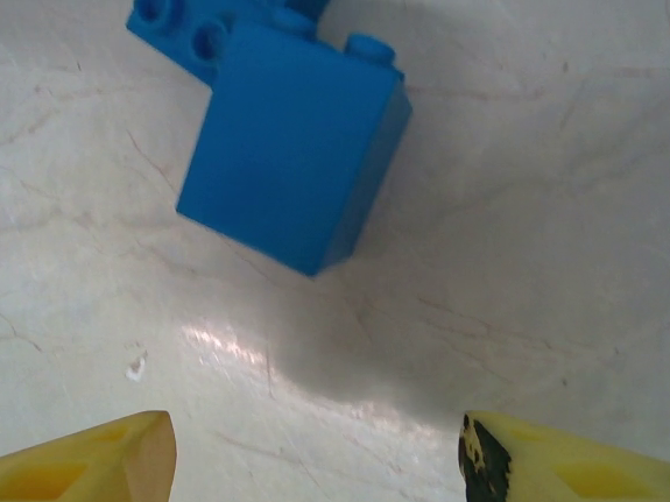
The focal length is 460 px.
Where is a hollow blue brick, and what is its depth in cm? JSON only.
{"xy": [305, 124], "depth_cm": 8.0}
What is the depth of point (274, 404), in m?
0.126
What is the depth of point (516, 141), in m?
0.099
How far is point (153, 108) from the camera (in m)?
0.125
